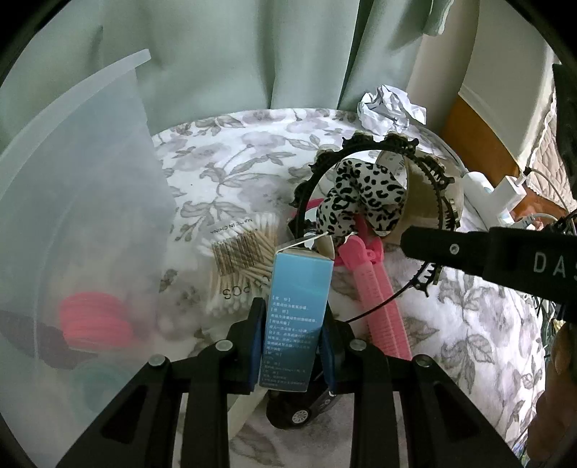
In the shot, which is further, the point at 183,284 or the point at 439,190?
the point at 183,284

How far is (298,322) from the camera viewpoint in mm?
93

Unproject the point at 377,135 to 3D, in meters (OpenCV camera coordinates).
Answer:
(0.142, -0.177, 0.294)

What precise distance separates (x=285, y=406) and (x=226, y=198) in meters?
0.193

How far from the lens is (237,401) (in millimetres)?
100

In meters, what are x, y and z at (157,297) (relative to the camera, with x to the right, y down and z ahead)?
(-0.110, 0.042, 0.160)

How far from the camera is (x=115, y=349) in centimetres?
9.1

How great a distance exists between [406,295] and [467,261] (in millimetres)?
95

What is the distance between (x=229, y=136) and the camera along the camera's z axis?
28.3 cm

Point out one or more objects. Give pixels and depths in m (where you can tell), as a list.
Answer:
- blue carton [294,317]: 0.093 m
- floral cloth [223,173]: 0.239 m
- translucent container [72,223]
- cotton swabs [238,259]: 0.151 m

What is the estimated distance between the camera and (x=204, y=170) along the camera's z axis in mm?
243

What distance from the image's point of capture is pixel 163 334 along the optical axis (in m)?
0.145

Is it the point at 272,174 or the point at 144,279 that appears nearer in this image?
the point at 144,279

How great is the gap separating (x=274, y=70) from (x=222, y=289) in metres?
0.305

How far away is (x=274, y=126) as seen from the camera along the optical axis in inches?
11.63

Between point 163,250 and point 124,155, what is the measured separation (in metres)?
0.098

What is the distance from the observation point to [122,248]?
4.43 inches

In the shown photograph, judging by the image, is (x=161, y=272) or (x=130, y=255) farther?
(x=161, y=272)
